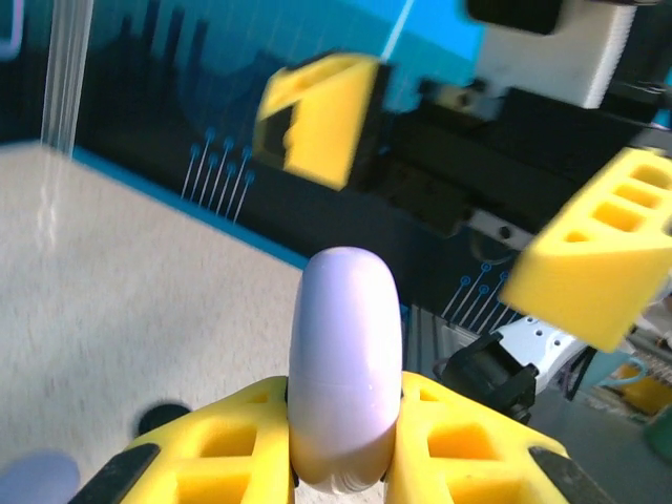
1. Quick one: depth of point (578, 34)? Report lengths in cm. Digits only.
14.9
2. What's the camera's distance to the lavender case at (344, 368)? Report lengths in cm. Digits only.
6.4
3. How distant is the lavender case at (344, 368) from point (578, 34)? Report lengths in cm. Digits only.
15.6
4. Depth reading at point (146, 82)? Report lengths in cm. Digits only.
70.6
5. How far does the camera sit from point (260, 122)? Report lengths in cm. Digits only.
14.0
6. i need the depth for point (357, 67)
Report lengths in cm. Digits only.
16.3
